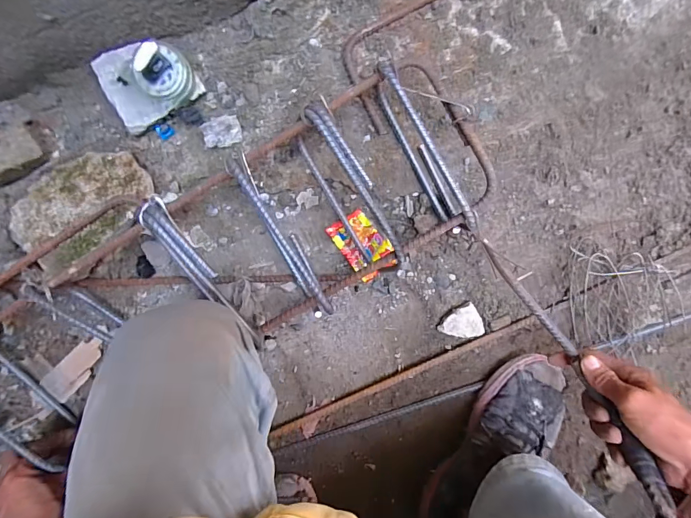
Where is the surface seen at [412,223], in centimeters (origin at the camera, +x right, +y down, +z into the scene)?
(9.1, -4.7, 51.9)

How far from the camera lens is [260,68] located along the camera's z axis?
499mm

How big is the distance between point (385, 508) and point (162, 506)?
1.237 feet

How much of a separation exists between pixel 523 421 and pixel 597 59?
46.8 centimetres

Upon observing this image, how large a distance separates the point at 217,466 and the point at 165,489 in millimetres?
37

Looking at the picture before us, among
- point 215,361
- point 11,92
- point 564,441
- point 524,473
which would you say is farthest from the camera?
point 564,441

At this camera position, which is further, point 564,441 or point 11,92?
point 564,441

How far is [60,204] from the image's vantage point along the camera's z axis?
483 millimetres

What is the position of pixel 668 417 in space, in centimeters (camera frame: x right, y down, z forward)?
(28.3, 13.9, 32.8)

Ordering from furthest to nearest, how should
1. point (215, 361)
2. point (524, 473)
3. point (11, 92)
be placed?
point (11, 92)
point (524, 473)
point (215, 361)

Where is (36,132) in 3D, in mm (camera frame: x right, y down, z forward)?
(-376, -153, 492)

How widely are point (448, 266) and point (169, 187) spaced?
38.5 cm

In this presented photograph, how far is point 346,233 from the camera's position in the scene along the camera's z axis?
1.707ft

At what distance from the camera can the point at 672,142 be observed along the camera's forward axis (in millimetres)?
502

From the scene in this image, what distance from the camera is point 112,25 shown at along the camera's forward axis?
1.455ft

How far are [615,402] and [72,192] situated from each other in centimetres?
63.5

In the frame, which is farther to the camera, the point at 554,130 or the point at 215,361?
the point at 554,130

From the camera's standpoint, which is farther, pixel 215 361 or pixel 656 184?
pixel 656 184

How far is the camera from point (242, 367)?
0.34 m

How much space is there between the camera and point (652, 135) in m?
0.50

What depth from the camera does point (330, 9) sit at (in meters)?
0.48

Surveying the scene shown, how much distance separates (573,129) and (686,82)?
6.27 inches

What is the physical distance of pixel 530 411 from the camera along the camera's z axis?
1.598 ft
